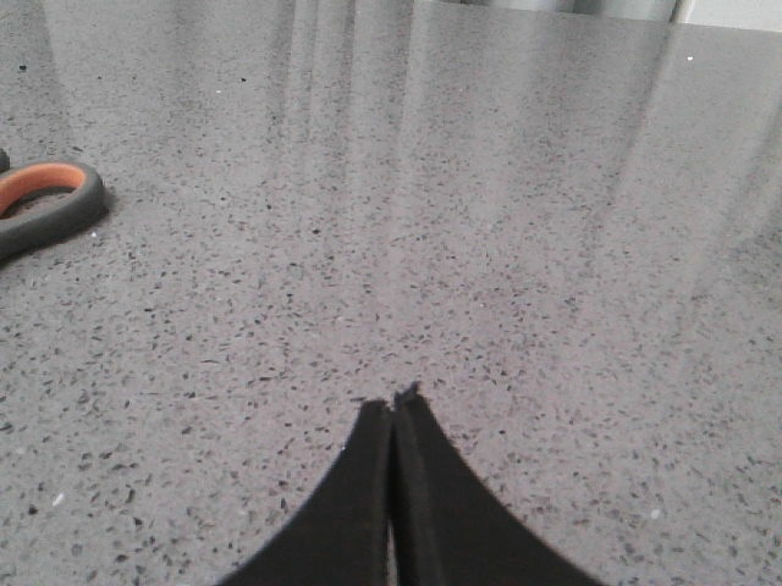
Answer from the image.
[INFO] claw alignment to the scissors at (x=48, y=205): 12.6cm left and 1.9cm up
